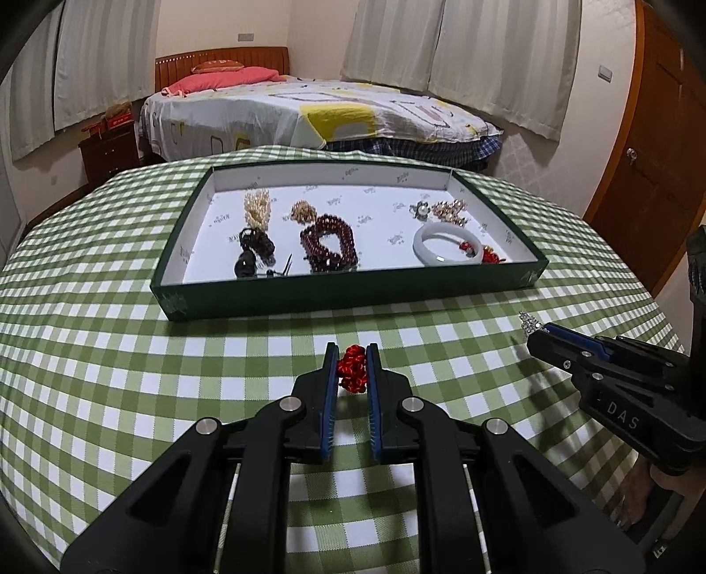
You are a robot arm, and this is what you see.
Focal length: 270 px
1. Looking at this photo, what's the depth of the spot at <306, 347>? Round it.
approximately 6 inches
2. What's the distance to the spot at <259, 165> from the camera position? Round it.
approximately 12 inches
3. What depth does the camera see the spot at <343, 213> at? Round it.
approximately 11 inches
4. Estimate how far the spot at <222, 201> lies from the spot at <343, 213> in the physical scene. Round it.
approximately 6 inches
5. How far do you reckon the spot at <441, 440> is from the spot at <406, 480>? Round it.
approximately 3 inches
